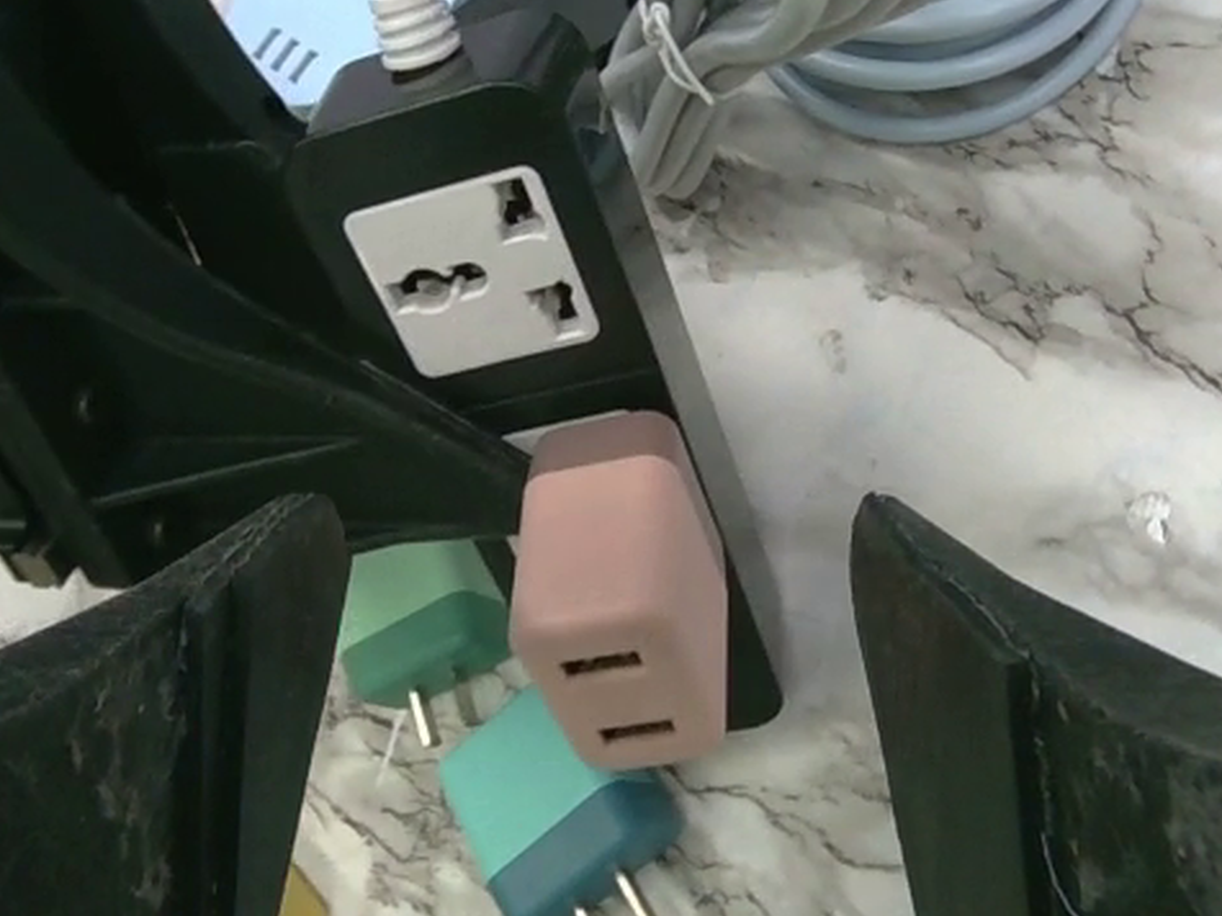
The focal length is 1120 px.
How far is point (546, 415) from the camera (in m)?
0.198
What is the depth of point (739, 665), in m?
0.237
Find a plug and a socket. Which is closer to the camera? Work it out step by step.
Plug: at (567, 822), depth ≈ 25.2 cm
Socket: at (461, 248), depth ≈ 17.9 cm
Comparison: 17.9 < 25.2
Answer: socket
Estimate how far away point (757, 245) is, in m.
0.313
